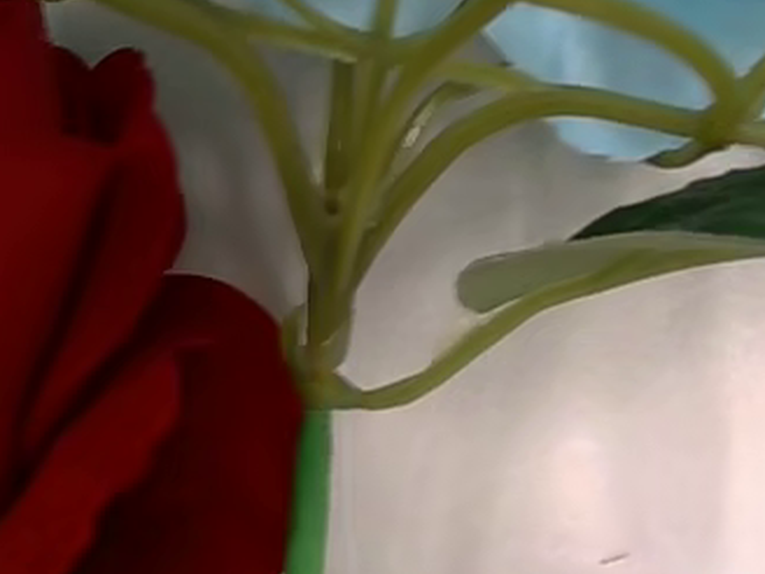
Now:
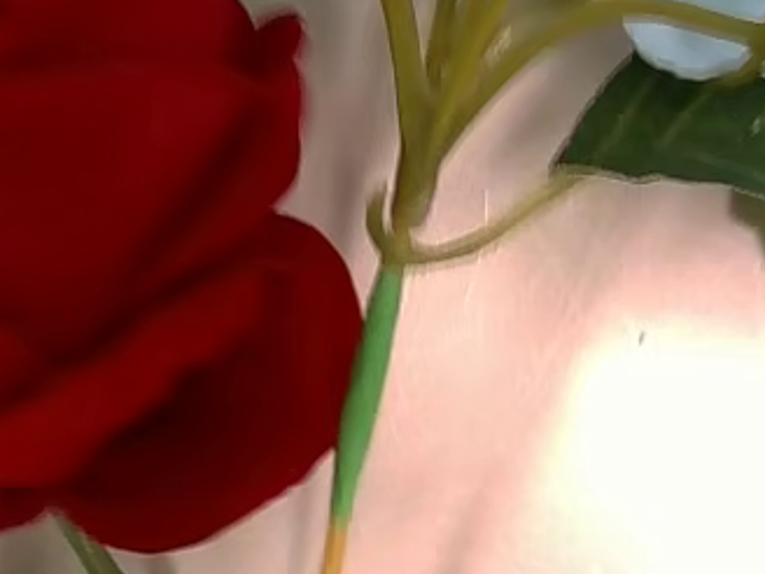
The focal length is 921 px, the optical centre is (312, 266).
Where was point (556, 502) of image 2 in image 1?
[576, 478]
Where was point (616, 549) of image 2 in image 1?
[659, 502]
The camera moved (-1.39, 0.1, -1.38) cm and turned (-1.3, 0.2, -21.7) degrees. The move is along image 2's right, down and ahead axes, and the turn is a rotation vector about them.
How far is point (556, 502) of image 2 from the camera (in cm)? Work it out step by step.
Match in image 1: (576, 478)
Lens distortion: small
Without the rotation = (576, 478) rotated by (1.3, -0.2, 21.7) degrees = (479, 538)
Parallax in x = 479 − 556 = -77 px
Pixels from centre = 479 − 312 = 167 px
Depth = (focal length × move right − pixels from centre × move ahead) / parallax = (921 × (-1.39) − 167 × (-1.38)) / (-77) = (-1280.19 − (-230.46)) / (-77) = -1049.73 / (-77) = 13.6 cm
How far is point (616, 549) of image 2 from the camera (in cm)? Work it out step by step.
Match in image 1: (659, 502)
Lens distortion: small
Without the rotation = (659, 502) rotated by (1.3, -0.2, 21.7) degrees = (546, 590)
Parallax in x = 546 − 616 = -70 px
Pixels from centre = 546 − 312 = 234 px
Depth = (focal length × move right − pixels from centre × move ahead) / parallax = (921 × (-1.39) − 234 × (-1.38)) / (-70) = (-1280.19 − (-322.92)) / (-70) = -957.27 / (-70) = 13.7 cm
